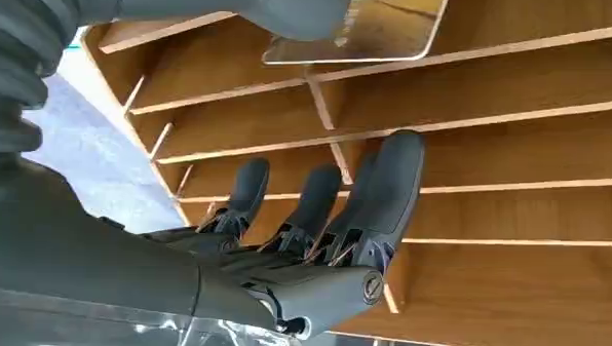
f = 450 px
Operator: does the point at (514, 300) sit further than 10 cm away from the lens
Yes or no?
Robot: Yes
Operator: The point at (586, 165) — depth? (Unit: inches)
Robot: 6.0 in or so.
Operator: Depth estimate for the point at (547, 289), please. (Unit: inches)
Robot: Depth: 8.2 in.
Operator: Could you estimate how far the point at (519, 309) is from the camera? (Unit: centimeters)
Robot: Roughly 21.0 cm.
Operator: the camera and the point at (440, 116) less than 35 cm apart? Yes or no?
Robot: Yes
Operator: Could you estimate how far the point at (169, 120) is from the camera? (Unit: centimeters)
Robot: It's 23.0 cm away.
